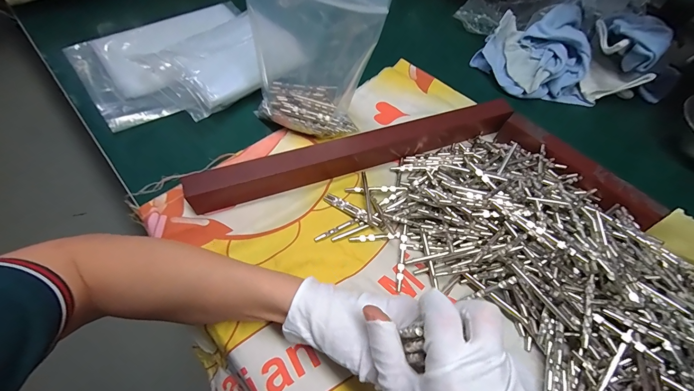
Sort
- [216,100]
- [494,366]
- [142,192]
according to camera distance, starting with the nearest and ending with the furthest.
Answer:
[494,366], [142,192], [216,100]

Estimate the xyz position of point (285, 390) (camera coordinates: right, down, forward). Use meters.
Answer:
(-0.050, 0.158, 0.242)

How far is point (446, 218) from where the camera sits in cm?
30.5

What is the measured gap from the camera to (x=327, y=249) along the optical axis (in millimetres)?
307

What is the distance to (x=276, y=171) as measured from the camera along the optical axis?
307mm

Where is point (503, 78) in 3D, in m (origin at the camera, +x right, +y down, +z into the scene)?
(0.246, -0.184, 0.469)

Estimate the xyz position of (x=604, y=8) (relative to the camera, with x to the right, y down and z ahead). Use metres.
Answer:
(0.401, -0.291, 0.466)

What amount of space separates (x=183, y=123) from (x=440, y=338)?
14.83 inches

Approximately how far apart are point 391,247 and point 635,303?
0.210 m

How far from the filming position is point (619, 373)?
0.818ft

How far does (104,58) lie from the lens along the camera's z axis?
41.7 centimetres

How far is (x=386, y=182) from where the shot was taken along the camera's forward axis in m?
0.351

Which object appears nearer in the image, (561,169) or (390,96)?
(561,169)

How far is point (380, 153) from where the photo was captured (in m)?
0.365

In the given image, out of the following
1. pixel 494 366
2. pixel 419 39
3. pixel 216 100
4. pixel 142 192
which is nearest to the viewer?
pixel 494 366

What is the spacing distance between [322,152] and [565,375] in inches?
11.76

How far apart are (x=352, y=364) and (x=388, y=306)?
4.5 centimetres

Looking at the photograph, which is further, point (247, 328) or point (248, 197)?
point (248, 197)

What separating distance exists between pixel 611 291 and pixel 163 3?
777mm

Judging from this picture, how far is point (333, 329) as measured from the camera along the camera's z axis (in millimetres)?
208

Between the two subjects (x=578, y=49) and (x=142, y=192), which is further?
(x=578, y=49)

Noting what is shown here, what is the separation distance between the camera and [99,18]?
1.741ft

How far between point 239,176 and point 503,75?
0.430 meters
